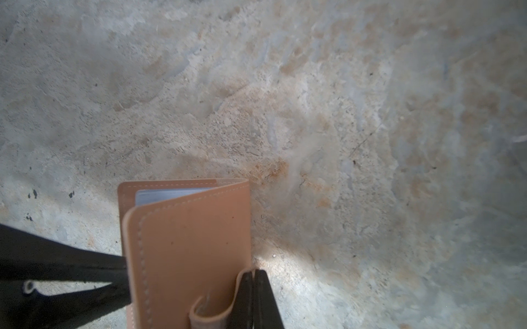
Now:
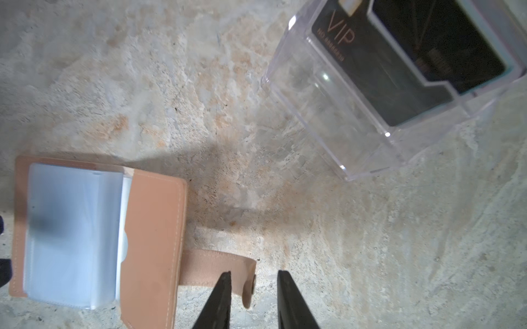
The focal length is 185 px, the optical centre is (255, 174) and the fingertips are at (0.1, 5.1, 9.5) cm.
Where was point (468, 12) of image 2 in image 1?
out of view
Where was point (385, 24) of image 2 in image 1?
out of view
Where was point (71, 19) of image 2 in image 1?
[244, 39]
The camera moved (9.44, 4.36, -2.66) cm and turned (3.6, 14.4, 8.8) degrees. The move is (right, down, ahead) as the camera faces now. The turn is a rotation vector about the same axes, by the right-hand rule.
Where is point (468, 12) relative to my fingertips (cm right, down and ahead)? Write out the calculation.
Same point in image 1: out of view, so can't triangulate
Estimated depth ≈ 8.1 cm
Right of the camera ≈ 9.3 cm
Down from the camera ≈ -6.6 cm
Offset = (right, down, depth) - fingertips = (9.3, -6.6, 8.1) - (0.1, 5.1, 9.5) = (9.2, -11.7, -1.4) cm
Would closing now pinch that exact spot? no
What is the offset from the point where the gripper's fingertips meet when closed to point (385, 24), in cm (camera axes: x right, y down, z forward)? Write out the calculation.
Same point in image 1: out of view, so can't triangulate
Estimated depth ≈ 9.9 cm
Right of the camera ≈ 7.0 cm
Down from the camera ≈ -7.5 cm
Offset = (right, down, depth) - fingertips = (7.0, -7.5, 9.9) - (0.1, 5.1, 9.5) = (6.9, -12.6, 0.4) cm
Would closing now pinch that exact spot? no
